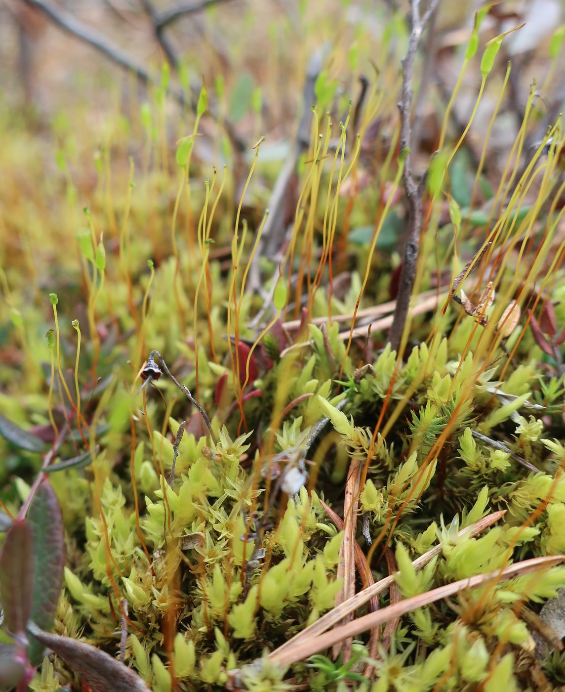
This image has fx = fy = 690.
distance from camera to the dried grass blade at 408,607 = 9.6 cm
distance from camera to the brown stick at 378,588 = 10.0 cm
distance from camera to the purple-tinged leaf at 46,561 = 10.1 cm
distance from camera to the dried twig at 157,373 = 10.4 cm
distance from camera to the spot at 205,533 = 10.4 cm
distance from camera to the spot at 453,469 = 11.4 cm
